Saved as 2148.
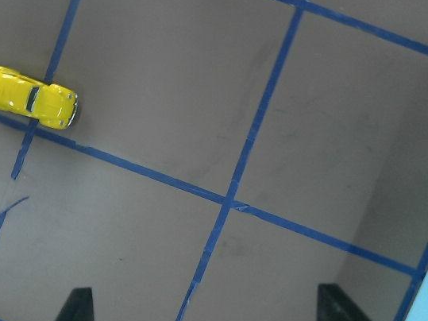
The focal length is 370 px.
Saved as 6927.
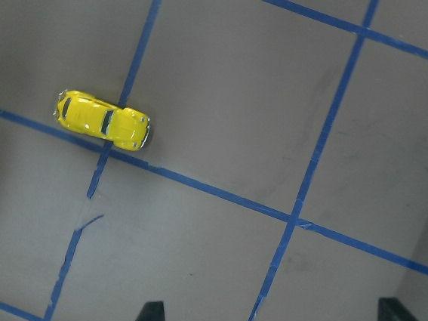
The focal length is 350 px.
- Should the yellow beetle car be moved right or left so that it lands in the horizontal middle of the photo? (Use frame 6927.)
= right
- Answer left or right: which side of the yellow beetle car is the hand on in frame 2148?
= right
